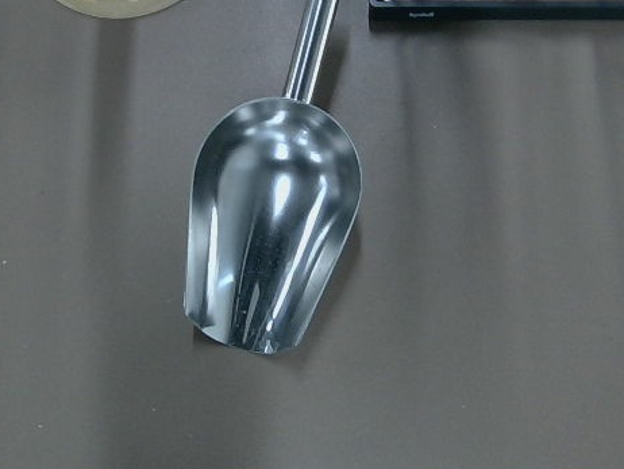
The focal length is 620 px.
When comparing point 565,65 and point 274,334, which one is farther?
point 565,65

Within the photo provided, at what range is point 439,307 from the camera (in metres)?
0.380

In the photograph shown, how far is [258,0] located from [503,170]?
194 mm

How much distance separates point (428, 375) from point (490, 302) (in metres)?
0.057

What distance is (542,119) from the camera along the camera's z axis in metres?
0.397

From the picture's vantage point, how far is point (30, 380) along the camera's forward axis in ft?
1.227

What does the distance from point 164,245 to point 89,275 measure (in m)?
0.050

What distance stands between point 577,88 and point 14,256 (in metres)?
0.371

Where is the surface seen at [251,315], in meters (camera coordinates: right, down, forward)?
(-0.035, 0.046, 0.359)

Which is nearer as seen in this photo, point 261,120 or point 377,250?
point 261,120

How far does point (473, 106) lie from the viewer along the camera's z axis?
39.9 cm

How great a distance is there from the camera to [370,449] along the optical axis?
367 mm

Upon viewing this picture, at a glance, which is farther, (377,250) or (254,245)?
(377,250)

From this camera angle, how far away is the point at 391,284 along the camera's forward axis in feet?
1.252

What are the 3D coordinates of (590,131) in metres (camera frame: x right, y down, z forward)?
(0.172, -0.064, 0.396)

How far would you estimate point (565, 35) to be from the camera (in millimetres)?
406

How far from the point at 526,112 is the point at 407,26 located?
0.308 ft

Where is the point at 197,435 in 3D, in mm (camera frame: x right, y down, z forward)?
(-67, 118, 369)

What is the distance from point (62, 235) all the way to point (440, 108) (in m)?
0.253

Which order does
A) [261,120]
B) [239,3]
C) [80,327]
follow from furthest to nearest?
[239,3], [80,327], [261,120]

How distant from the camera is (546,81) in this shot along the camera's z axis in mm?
401

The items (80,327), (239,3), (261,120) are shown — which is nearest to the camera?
(261,120)

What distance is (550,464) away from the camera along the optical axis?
36.5cm
